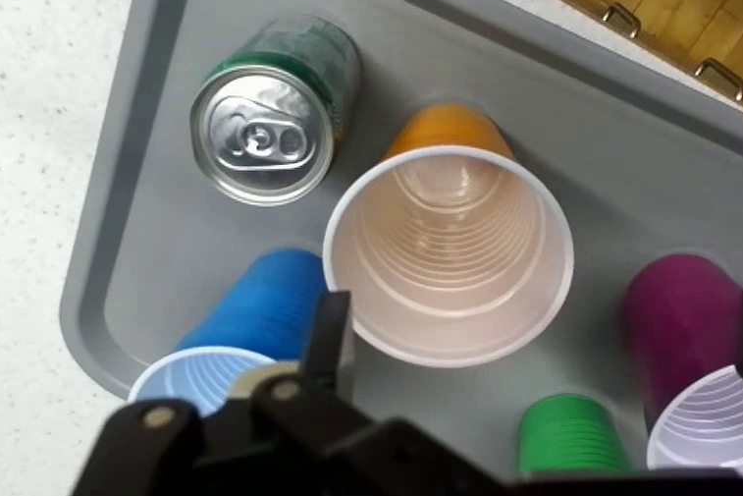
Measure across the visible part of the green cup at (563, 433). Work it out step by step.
Physical span ≈ 5.5 cm
Endpoints: (519, 435), (614, 432)
Span in pixels = sqrt((614 - 519)^2 + (435 - 432)^2) = 95 px
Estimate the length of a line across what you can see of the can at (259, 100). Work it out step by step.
Physical span ≈ 5.2 cm
Endpoints: (207, 77), (343, 137)
Span in pixels = sqrt((343 - 207)^2 + (137 - 77)^2) = 149 px
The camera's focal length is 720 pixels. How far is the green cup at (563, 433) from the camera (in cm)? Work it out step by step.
Depth = focal length * physical span / span in pixels = 720 * 5.5 / 95 = 41.7 cm
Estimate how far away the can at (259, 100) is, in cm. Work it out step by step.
Depth = focal length * physical span / span in pixels = 720 * 5.2 / 149 = 25.1 cm
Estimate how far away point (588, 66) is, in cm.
33.6
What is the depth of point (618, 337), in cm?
41.9
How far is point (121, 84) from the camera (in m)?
0.350
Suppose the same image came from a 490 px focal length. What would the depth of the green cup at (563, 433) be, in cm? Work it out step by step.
Depth = focal length * physical span / span in pixels = 490 * 5.5 / 95 = 28.4 cm
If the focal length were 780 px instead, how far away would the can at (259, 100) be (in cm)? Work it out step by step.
Depth = focal length * physical span / span in pixels = 780 * 5.2 / 149 = 27.2 cm
